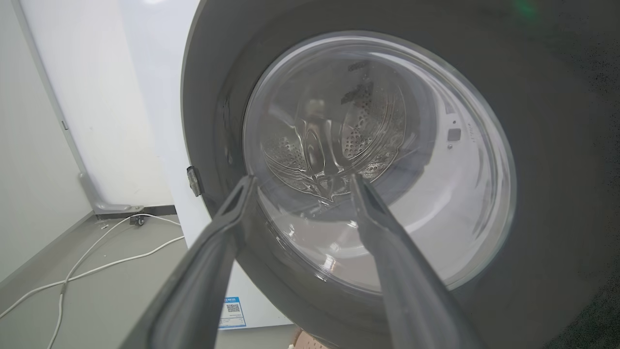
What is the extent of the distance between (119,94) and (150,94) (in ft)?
2.289

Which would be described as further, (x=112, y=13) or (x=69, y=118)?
(x=69, y=118)

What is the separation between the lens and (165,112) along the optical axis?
358 millimetres

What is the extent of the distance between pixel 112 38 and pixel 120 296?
842 millimetres

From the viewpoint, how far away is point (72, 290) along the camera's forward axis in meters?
0.744

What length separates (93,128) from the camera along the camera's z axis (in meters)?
0.900

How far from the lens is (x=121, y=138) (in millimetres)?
925

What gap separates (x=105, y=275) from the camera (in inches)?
31.43

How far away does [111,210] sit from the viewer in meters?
1.038

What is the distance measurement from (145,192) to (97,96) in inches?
16.77

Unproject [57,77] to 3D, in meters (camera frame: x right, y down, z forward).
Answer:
(-0.899, -0.327, 0.807)

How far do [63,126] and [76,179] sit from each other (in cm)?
22.5

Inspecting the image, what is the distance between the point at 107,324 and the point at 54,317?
0.190 m

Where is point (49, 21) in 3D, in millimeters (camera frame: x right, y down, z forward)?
(-855, -489, 726)

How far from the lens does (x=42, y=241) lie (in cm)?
81.8

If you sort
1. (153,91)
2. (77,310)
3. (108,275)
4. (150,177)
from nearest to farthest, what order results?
(153,91) → (77,310) → (108,275) → (150,177)

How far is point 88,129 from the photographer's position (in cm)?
90.1

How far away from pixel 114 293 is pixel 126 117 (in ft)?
2.027

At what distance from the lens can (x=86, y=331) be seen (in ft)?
2.015

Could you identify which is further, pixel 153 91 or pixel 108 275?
pixel 108 275

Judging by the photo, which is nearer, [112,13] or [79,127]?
[112,13]

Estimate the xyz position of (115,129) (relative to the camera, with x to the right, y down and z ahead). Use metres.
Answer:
(-0.749, -0.151, 0.907)

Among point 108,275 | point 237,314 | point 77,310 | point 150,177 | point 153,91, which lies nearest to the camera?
point 153,91
